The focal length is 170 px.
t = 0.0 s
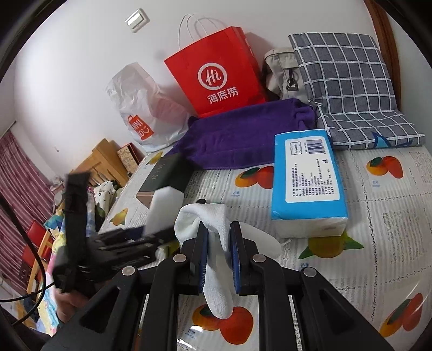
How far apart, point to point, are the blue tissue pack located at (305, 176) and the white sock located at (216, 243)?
13.5 cm.
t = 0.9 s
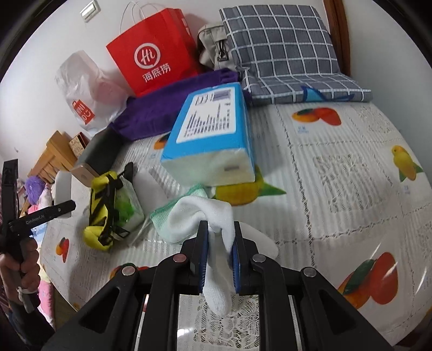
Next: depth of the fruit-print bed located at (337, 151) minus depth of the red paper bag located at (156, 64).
-19.4 cm.
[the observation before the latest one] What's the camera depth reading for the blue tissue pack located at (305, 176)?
18.0 cm.
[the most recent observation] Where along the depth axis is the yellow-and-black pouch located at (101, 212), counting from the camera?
17.2 cm.
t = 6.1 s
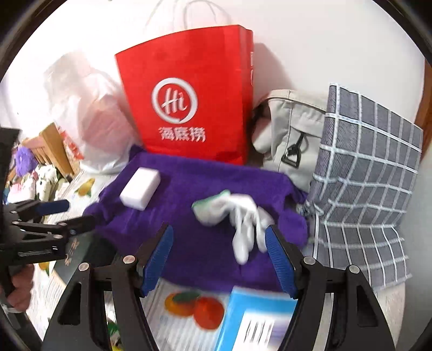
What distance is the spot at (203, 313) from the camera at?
17.1 cm.
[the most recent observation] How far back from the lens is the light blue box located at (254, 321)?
11.9 cm.
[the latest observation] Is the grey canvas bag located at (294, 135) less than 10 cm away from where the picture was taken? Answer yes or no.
No.
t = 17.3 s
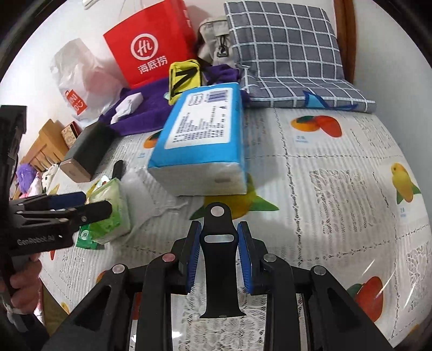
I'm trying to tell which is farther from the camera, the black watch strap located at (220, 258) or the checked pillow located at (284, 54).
The checked pillow.
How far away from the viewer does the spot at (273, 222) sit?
14.6 cm.
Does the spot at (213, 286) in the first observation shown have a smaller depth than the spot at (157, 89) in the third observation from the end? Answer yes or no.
Yes.
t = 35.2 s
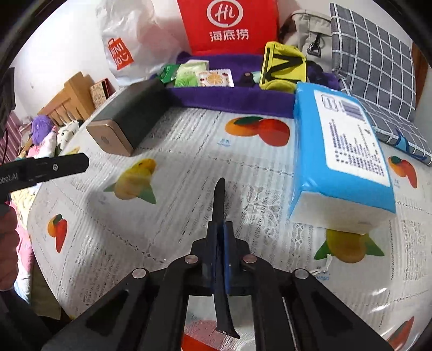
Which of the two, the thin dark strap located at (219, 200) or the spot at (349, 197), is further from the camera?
The thin dark strap located at (219, 200).
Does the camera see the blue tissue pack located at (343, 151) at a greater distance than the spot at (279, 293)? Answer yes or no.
Yes.
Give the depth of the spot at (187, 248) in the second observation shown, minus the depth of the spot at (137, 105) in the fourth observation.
-28.2 cm.
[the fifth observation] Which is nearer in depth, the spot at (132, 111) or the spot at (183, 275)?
The spot at (183, 275).
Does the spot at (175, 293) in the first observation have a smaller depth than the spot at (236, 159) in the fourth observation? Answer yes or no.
Yes.
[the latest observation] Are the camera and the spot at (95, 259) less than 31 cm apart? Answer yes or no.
Yes.
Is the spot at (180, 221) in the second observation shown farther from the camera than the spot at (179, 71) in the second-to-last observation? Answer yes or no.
No.
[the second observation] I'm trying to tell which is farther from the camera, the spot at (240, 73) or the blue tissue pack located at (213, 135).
The spot at (240, 73).
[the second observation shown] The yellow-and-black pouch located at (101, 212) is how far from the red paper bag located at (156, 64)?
42.3 cm.
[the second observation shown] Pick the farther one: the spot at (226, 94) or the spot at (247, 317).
The spot at (226, 94).
